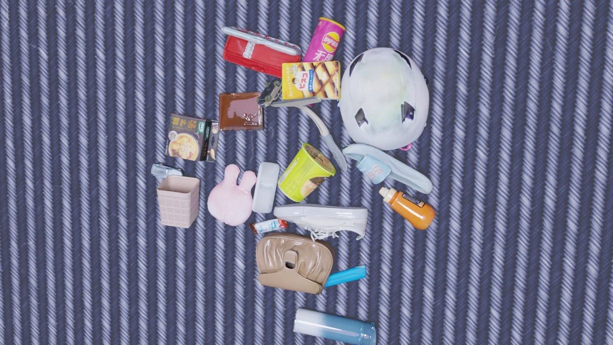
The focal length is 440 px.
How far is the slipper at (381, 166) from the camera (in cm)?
108.8
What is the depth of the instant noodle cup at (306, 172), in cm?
111.8
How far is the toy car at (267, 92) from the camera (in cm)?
112.0
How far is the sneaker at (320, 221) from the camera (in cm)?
112.8
